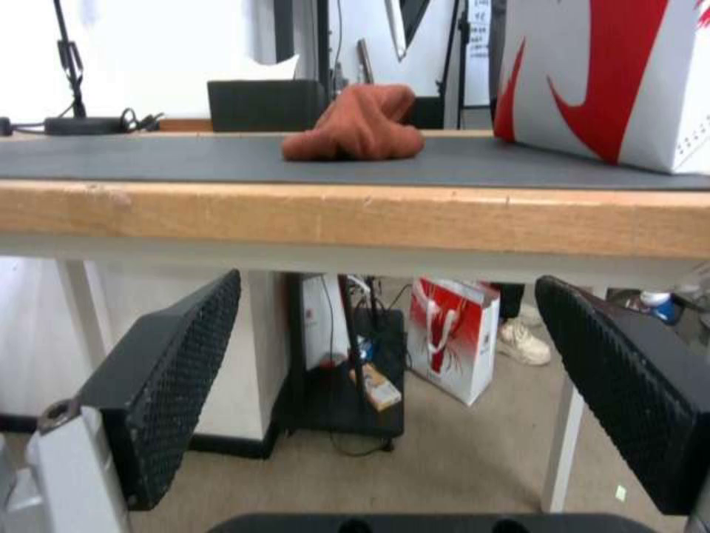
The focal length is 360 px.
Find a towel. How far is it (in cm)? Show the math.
Position in the image: (356, 125)
Edge pixels: (353, 84), (353, 159)
Span in pixels = 159 - 84 = 75 px
Actual span: about 5.9 cm
Distance from the camera = focal length * actual span / span in pixels = 360 * 5.9 / 75 = 28.3 cm
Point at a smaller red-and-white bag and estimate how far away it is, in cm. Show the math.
Position in the image: (451, 333)
Edge pixels: (407, 339), (496, 345)
Span in pixels = sqrt((496 - 407)^2 + (345 - 339)^2) = 89 px
Actual span: about 33.0 cm
Distance from the camera = focal length * actual span / span in pixels = 360 * 33.0 / 89 = 133.5 cm
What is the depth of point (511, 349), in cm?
151.1
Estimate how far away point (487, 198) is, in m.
0.188
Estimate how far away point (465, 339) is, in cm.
124.8
